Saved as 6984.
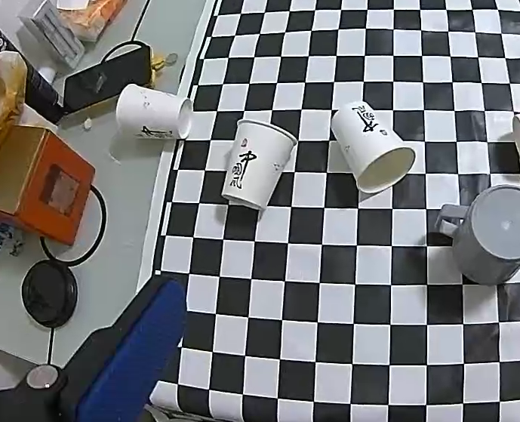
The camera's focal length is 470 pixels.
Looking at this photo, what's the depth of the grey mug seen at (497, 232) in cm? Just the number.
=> 37.7
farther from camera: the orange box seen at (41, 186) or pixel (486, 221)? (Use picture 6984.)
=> orange box seen at (41, 186)
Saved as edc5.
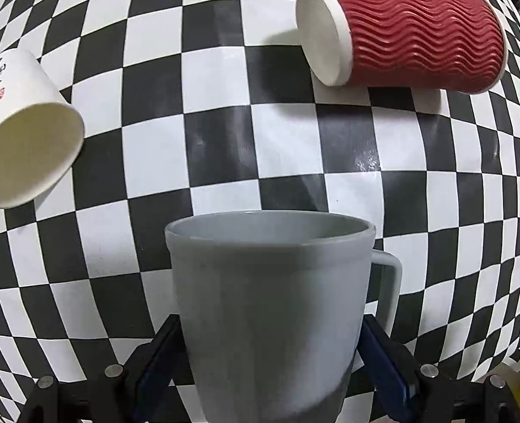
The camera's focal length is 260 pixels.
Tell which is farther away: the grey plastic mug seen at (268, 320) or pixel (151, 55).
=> pixel (151, 55)
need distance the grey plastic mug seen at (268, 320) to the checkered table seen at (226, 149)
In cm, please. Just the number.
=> 10.3
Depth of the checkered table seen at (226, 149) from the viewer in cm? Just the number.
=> 14.6
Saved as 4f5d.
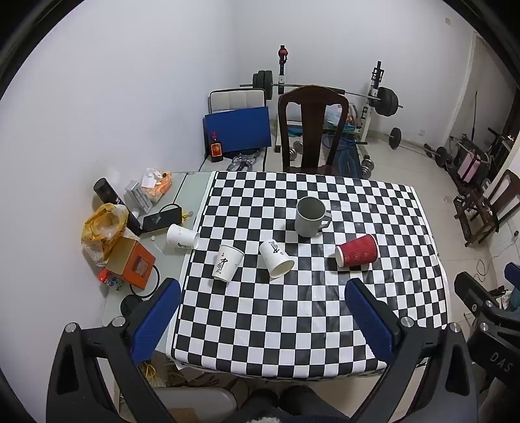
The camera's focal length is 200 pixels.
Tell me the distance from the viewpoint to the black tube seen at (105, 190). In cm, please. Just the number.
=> 44.4
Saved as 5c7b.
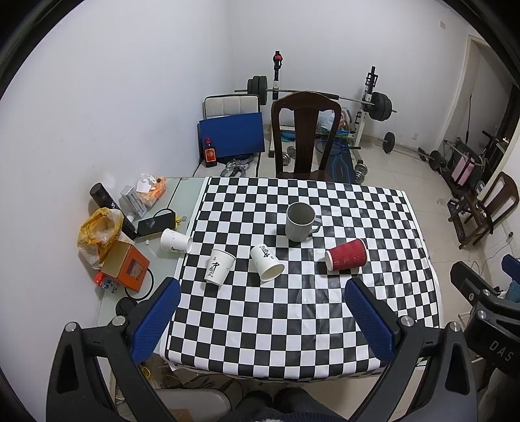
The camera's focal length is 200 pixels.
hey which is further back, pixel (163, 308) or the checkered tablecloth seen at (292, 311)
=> checkered tablecloth seen at (292, 311)
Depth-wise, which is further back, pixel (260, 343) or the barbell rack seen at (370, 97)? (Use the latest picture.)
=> barbell rack seen at (370, 97)
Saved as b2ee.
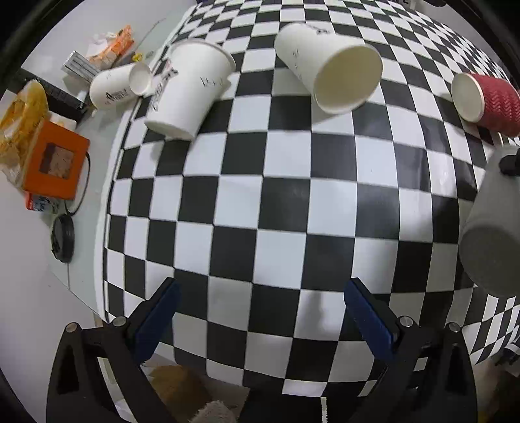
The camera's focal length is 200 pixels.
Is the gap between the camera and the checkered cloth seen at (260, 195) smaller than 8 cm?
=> No.
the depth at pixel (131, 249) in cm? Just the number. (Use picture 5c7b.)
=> 48.4
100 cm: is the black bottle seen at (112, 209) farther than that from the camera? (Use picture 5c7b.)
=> No.
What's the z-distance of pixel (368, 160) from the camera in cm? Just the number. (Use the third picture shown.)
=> 177.2
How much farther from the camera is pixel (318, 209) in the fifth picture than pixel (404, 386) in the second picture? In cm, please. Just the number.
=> 9.4
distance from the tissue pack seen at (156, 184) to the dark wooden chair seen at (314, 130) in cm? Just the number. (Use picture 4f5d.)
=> 91.0
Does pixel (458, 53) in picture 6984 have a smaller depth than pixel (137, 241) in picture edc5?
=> No.
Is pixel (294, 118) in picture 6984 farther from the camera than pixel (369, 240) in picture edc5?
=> Yes.
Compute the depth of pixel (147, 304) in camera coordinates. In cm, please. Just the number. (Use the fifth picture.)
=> 7.7
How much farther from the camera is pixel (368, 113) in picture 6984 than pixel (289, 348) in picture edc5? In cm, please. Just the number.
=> 42.6
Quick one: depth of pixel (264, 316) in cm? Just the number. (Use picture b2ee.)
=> 15.1
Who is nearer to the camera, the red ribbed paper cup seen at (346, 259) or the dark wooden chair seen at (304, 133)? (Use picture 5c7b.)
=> red ribbed paper cup
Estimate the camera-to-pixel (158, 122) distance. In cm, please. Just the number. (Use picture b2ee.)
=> 13.8
